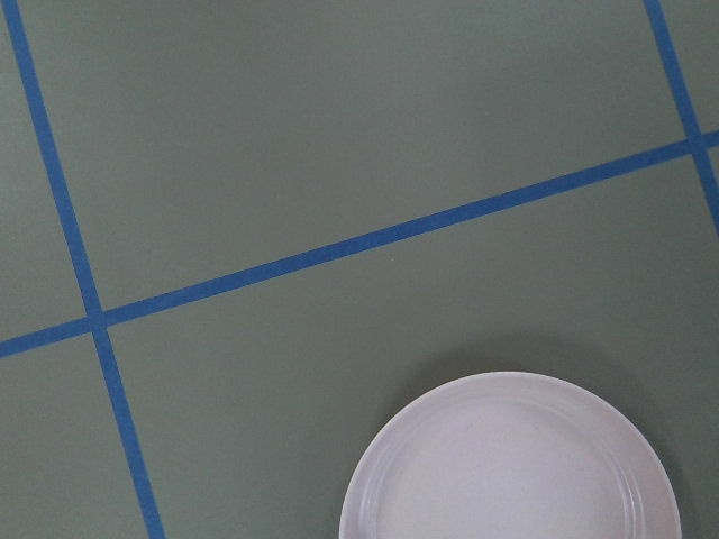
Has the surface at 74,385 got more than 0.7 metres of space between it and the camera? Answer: No
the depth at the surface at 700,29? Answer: Close to 33.8 centimetres.
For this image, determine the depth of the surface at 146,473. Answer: 33.7 centimetres from the camera.
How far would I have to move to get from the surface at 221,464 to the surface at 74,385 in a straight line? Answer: Estimated: 10.9 centimetres.
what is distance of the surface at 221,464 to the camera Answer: I'd estimate 33.6 centimetres.
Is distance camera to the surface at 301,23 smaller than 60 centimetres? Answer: Yes
